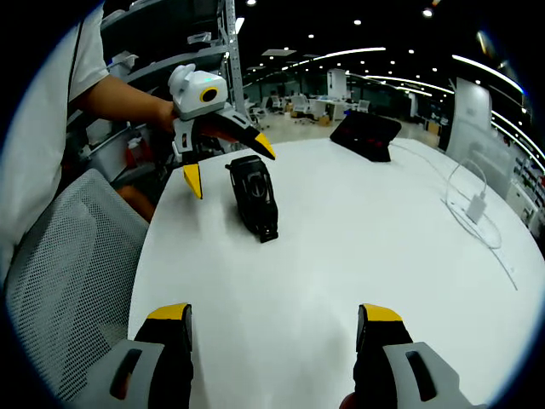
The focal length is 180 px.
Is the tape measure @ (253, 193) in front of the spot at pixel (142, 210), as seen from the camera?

yep

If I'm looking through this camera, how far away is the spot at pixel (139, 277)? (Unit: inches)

7.1 inches

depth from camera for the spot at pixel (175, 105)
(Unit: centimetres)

20.5 centimetres

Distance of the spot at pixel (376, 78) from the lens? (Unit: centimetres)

355.6 centimetres

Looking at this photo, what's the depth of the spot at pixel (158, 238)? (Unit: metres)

0.241 metres

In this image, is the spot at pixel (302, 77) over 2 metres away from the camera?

yep

